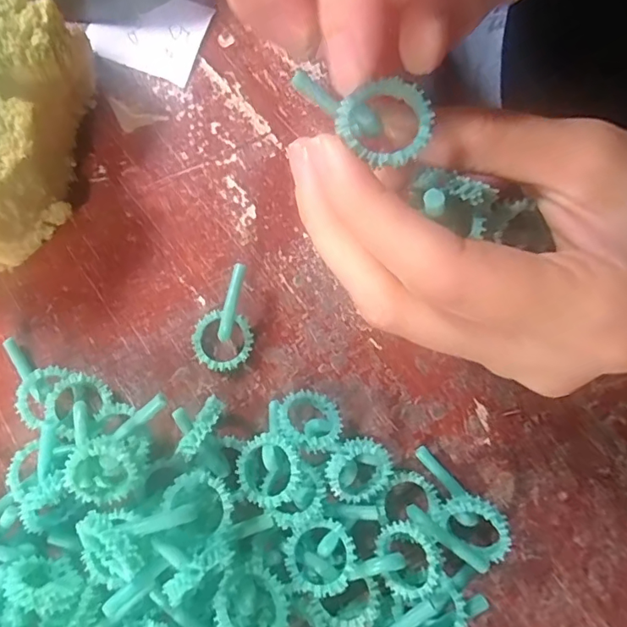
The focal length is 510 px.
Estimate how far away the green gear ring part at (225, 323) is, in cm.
17.8
